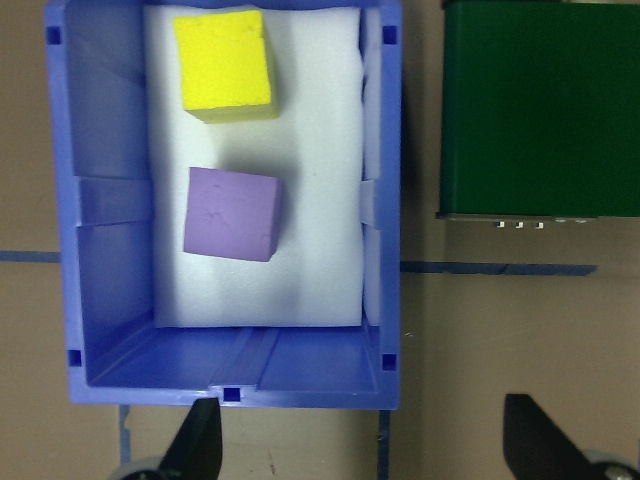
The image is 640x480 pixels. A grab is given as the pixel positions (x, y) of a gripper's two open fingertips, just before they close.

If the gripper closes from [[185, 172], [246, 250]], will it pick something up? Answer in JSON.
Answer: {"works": false, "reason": "finger_hits_object"}

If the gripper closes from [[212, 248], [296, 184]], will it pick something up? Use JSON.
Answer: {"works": false, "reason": "finger_hits_object"}

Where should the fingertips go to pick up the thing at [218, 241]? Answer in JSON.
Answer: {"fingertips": [[231, 270], [246, 157]]}

